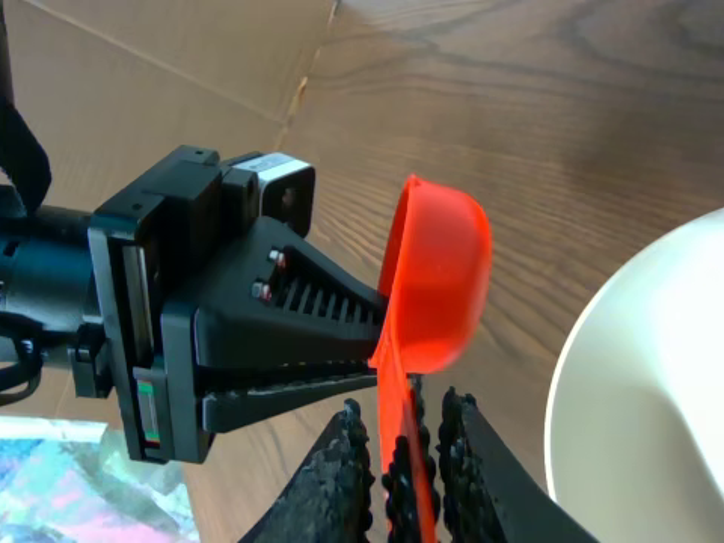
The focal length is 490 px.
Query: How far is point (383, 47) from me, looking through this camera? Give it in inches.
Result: 24.7in
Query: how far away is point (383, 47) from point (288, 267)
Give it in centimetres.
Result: 53.4cm
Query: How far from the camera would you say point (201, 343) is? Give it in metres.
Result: 0.142m
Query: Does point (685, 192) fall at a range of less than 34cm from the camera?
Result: yep
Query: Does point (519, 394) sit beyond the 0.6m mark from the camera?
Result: nope
